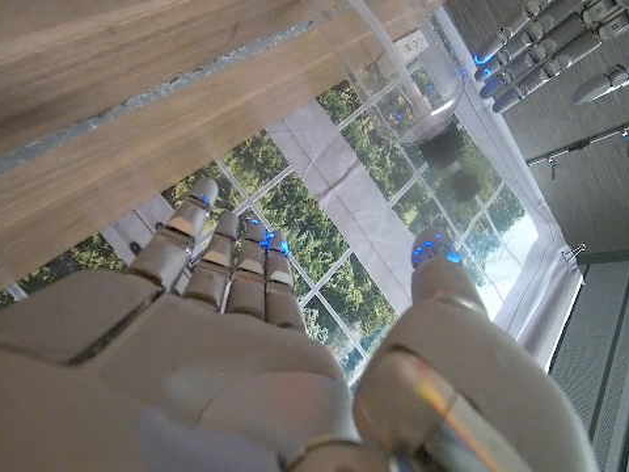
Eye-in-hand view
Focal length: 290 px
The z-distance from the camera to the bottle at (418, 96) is 221 mm.
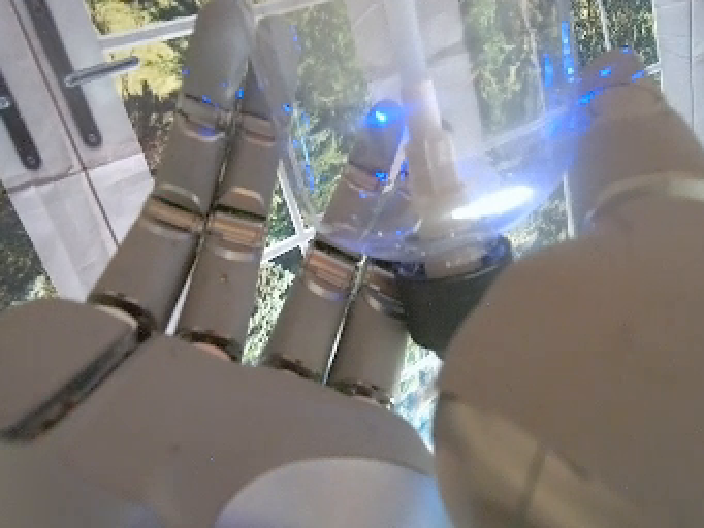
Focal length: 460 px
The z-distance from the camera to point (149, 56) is 369 mm.
